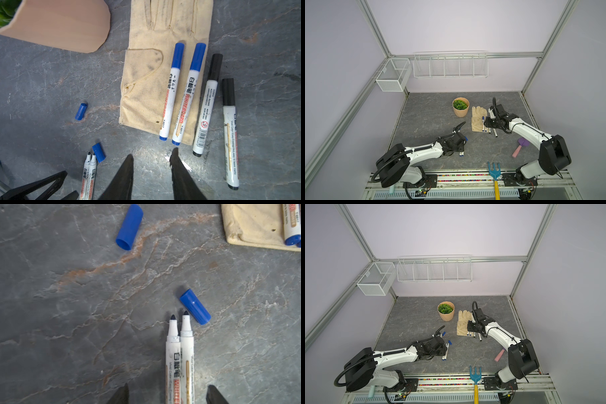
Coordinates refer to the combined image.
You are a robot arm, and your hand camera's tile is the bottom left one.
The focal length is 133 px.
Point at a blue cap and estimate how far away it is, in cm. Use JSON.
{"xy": [195, 306], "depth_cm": 12.4}
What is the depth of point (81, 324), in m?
0.111
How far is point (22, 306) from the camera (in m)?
0.102
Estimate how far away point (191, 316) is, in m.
0.136
